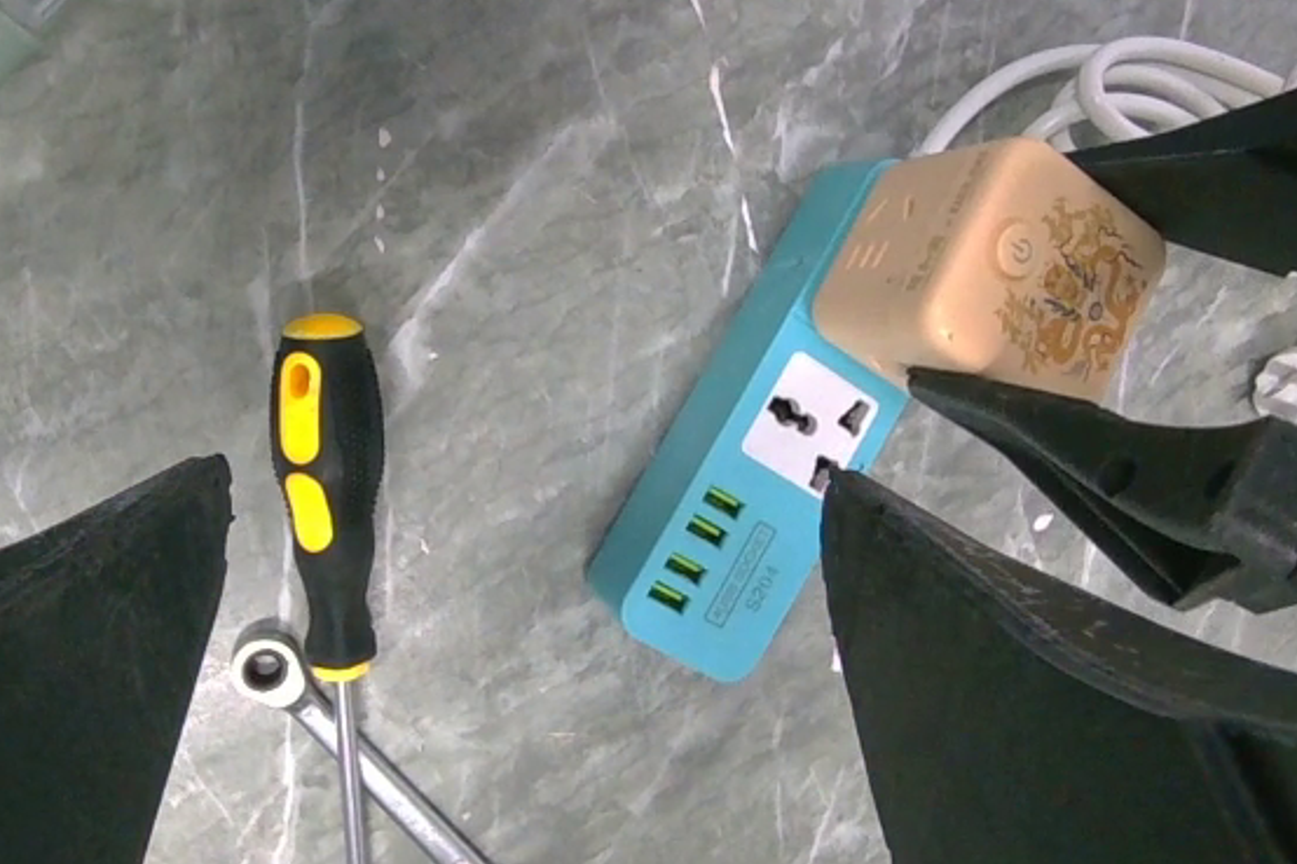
Which side of the photo is the beige cube plug on, right or left?
=> right
For a person standing opposite the camera and facing it, which side of the teal power strip is the beige cube plug on from their point of view, right or left?
=> left
With y growing downward, would a filter keeping objects whose y is greater than the y of the teal power strip keep the beige cube plug?
=> no
